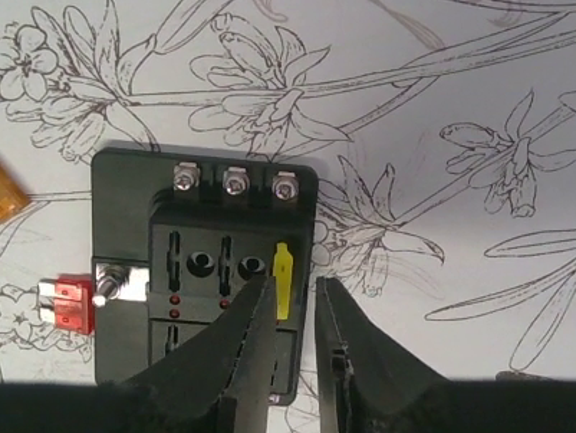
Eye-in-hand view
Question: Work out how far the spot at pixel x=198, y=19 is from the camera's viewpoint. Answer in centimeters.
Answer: About 16.7 centimeters from the camera.

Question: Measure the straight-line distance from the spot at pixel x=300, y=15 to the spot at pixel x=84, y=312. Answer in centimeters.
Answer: approx 12.0 centimeters

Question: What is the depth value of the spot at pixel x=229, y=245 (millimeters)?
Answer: About 166 millimeters from the camera.

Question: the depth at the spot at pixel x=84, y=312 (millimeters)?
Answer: Close to 192 millimeters.

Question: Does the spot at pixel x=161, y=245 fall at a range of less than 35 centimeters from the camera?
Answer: yes

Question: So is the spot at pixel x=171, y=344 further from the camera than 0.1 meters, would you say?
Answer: yes

